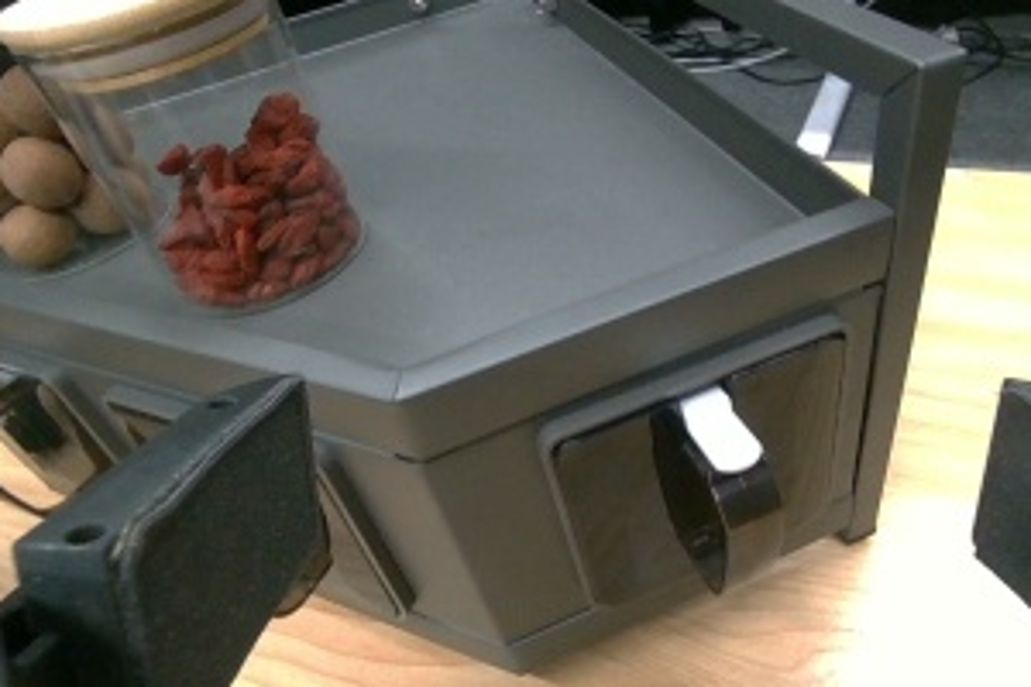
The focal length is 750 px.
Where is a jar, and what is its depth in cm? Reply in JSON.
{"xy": [152, 39], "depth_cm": 17.1}
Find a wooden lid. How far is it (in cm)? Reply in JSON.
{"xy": [122, 1], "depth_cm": 16.8}
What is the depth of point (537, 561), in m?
0.209
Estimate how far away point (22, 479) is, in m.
0.376
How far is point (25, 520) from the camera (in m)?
0.357
